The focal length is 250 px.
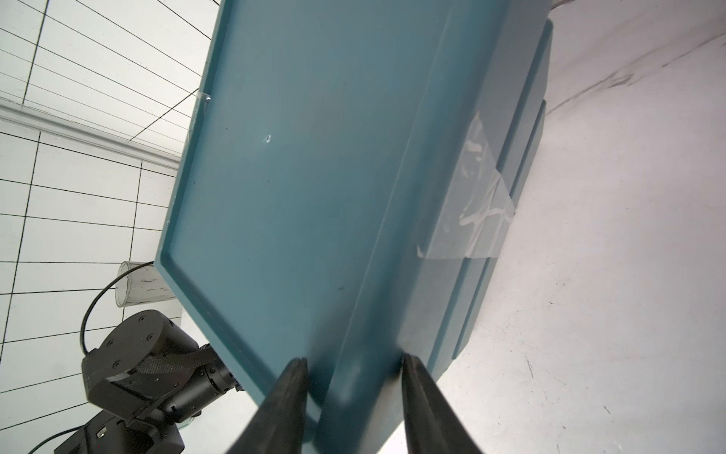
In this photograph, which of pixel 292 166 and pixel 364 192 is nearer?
pixel 364 192

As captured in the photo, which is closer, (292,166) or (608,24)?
(292,166)

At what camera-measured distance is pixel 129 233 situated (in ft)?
2.077

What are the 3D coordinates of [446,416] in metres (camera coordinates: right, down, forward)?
(0.024, 0.045, 0.065)

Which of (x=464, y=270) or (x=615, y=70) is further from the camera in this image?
(x=615, y=70)

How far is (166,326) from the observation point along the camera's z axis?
0.779ft

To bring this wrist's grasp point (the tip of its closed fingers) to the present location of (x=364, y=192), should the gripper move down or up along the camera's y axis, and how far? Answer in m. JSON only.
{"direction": "up", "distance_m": 0.062}

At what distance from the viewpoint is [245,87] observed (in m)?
0.148

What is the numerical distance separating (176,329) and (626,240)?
41.0cm

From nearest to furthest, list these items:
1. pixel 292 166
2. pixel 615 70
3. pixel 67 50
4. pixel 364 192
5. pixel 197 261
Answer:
pixel 364 192 → pixel 292 166 → pixel 197 261 → pixel 615 70 → pixel 67 50

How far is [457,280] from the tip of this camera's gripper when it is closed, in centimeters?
6.2

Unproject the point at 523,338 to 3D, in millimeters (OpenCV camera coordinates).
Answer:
(161, 98, 240)

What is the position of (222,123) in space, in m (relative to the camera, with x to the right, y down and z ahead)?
(-0.082, -0.060, 0.159)

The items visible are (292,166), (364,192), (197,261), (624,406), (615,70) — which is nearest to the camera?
(364,192)

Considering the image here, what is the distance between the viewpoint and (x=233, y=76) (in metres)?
0.157

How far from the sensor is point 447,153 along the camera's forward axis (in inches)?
2.85

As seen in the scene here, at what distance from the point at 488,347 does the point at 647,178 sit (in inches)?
7.41

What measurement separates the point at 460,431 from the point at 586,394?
0.241 meters

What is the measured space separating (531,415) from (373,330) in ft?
0.834

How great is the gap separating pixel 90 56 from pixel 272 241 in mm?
487

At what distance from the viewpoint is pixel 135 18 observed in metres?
0.304

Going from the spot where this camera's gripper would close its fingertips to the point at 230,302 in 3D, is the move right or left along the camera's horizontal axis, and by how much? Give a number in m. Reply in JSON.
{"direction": "left", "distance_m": 0.066}

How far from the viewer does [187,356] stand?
252mm

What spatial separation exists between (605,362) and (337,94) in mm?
282

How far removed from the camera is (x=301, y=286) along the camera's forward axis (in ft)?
0.346

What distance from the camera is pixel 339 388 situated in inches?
3.12

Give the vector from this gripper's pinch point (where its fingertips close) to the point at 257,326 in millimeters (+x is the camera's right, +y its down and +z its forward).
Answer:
(-45, -8, 23)
